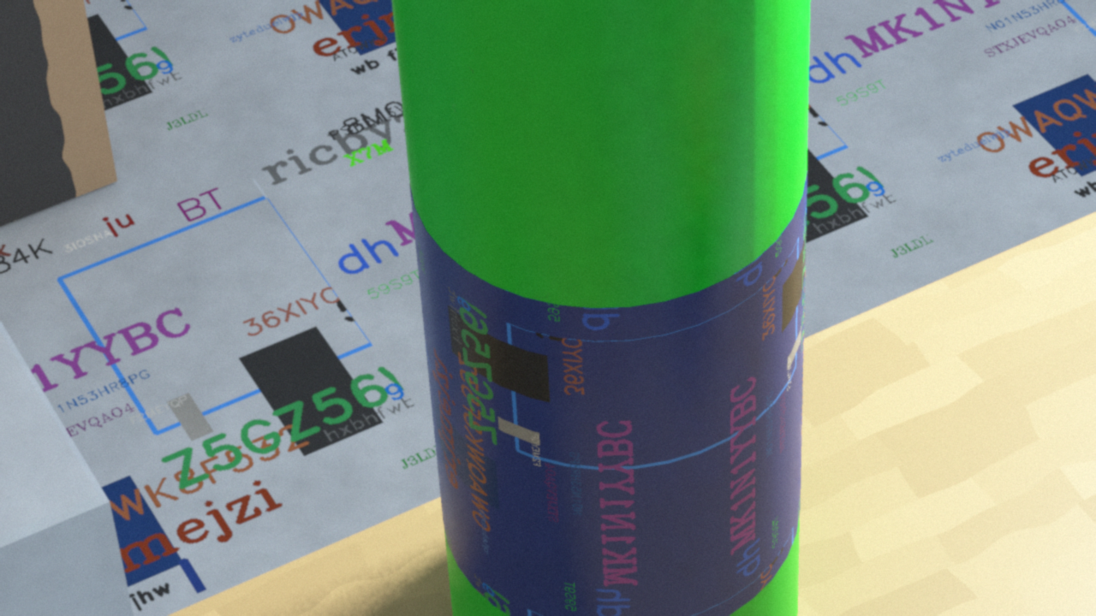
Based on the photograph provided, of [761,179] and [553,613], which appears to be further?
[553,613]

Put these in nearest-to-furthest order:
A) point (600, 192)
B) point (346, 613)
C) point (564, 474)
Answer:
point (600, 192) → point (564, 474) → point (346, 613)

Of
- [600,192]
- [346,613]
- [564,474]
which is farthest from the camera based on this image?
[346,613]

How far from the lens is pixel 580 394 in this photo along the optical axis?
724mm

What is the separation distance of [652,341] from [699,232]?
31mm

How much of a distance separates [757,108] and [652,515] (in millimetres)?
116

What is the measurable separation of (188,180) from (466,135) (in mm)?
1622

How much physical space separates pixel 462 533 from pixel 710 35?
0.180m

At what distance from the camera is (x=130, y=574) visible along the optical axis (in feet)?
6.704

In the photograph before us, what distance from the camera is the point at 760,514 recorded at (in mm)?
775

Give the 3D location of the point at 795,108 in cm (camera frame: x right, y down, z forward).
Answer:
(5.2, -4.2, 69.8)

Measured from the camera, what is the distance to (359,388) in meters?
2.144

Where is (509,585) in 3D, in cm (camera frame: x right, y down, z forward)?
(-0.9, 6.6, 78.5)

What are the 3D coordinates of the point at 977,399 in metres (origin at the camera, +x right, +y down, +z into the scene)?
(0.115, 0.024, 0.890)

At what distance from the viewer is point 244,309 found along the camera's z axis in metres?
2.198

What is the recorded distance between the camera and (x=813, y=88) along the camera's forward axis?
2.326 meters

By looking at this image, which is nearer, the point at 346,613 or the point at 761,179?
the point at 761,179

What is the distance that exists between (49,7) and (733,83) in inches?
60.49

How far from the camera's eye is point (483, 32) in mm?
657

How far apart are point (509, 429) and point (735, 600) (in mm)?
83

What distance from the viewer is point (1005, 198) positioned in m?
2.241

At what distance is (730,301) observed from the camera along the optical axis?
2.343 feet

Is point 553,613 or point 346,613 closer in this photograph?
point 553,613
